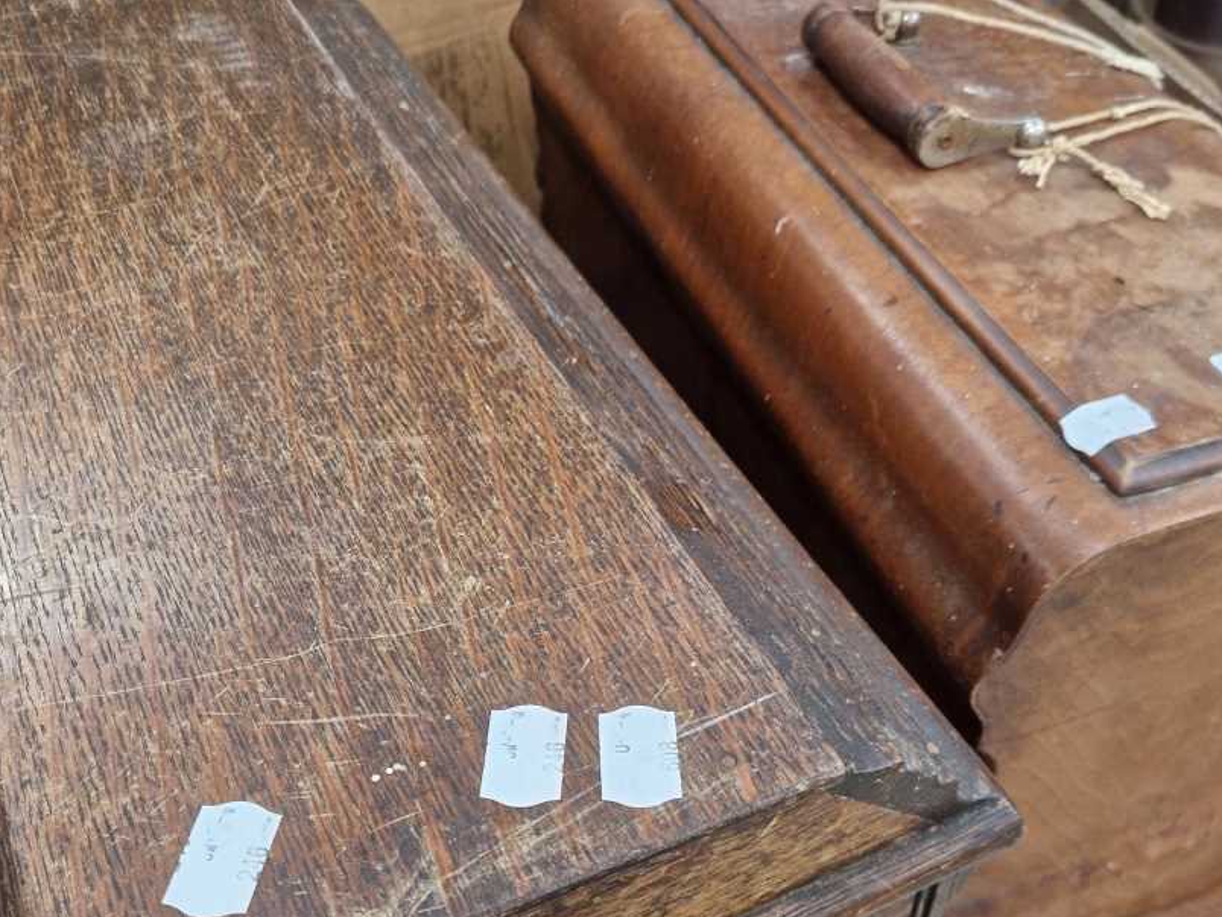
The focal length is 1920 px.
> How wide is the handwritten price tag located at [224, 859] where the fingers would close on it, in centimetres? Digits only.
2.0
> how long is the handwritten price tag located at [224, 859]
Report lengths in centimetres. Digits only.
3.2
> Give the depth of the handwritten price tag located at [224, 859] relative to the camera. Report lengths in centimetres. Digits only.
47.9
